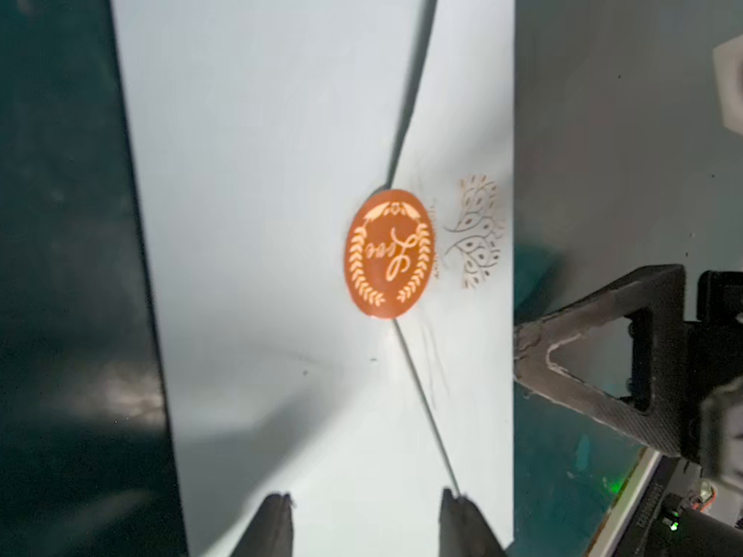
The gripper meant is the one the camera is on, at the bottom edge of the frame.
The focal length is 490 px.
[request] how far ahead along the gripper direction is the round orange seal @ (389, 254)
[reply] 43mm
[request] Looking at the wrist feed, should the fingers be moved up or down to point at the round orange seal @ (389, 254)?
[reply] up
